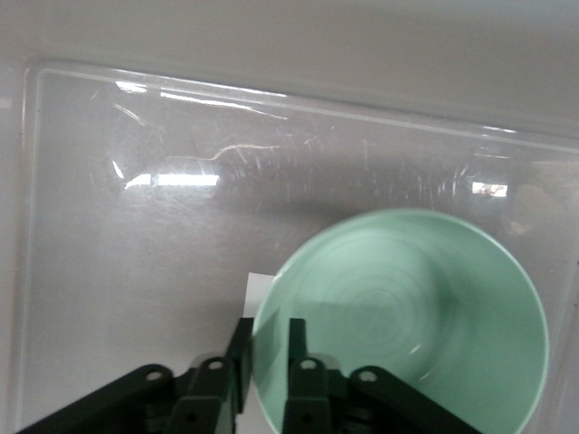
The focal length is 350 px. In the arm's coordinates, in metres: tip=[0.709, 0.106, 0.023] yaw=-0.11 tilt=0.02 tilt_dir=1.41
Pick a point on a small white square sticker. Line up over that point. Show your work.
Small white square sticker: pixel (257, 287)
Where the gripper would land: (270, 353)
Error right in the image ≈ -0.007 m
Error up in the image ≈ 0.025 m
Image right, in the arm's axes = (cos(yaw), sin(yaw)) = (cos(-0.11), sin(-0.11)) = (0.994, -0.110)
Image up, in the arm's axes = (-sin(yaw), cos(yaw)) = (0.110, 0.994)
Move = error right × image right + error up × image up = -0.007 × (0.994, -0.110) + 0.025 × (0.110, 0.994) = (-0.004, 0.026) m
Goal = tip + move = (0.709, 0.106) + (-0.004, 0.026) = (0.705, 0.132) m
Length of the move = √((-0.004)² + 0.026²) = 0.026 m
Already lined up (within 0.02 m)? 0.026 ≥ 0.02, so no
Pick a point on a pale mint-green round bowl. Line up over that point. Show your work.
Pale mint-green round bowl: pixel (407, 316)
Where the gripper would land: (270, 353)
Error right in the image ≈ 0.073 m
Error up in the image ≈ 0.008 m
Image right, in the arm's axes = (cos(yaw), sin(yaw)) = (cos(-0.11), sin(-0.11)) = (0.994, -0.110)
Image up, in the arm's axes = (-sin(yaw), cos(yaw)) = (0.110, 0.994)
Move = error right × image right + error up × image up = 0.073 × (0.994, -0.110) + 0.008 × (0.110, 0.994) = (0.073, 0.000) m
Goal = tip + move = (0.709, 0.106) + (0.073, 0.000) = (0.782, 0.106) m
Length of the move = √(0.073² + 0.000²) = 0.073 m
Already lined up (within 0.02 m)? 0.073 ≥ 0.02, so no
